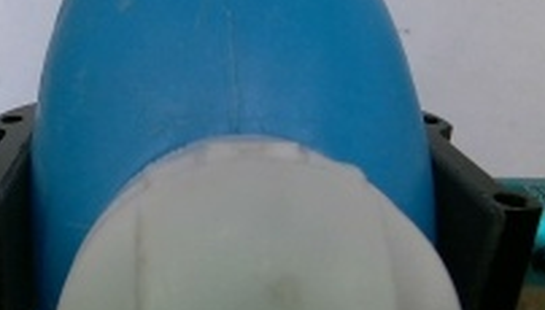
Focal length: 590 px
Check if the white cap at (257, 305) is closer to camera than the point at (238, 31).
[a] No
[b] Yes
[b] Yes
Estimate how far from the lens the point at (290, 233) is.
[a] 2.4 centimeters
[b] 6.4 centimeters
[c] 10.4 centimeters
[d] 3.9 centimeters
[b] 6.4 centimeters
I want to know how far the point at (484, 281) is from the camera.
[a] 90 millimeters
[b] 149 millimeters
[a] 90 millimeters
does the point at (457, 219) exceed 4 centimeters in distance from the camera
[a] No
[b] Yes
[b] Yes
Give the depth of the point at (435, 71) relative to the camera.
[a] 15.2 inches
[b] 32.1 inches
[a] 15.2 inches
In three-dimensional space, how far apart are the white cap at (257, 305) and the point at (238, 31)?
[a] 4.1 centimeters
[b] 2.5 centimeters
[a] 4.1 centimeters
